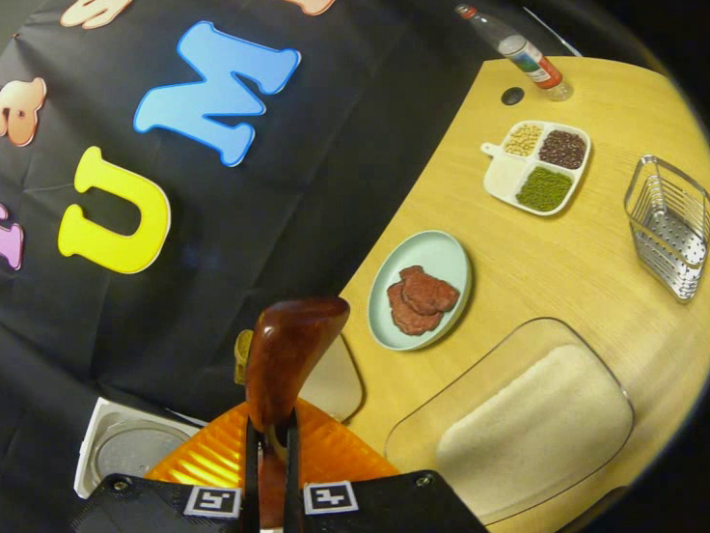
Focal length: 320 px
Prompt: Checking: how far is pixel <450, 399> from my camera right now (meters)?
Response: 0.374 meters

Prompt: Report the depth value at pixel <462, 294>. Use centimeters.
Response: 41.8 centimeters

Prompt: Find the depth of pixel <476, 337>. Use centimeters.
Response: 39.8 centimeters

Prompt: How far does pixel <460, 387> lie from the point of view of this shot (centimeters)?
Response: 37.3 centimeters

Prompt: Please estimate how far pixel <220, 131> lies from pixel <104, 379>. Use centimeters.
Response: 93.9 centimeters

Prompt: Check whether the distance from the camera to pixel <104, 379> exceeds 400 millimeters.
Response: yes

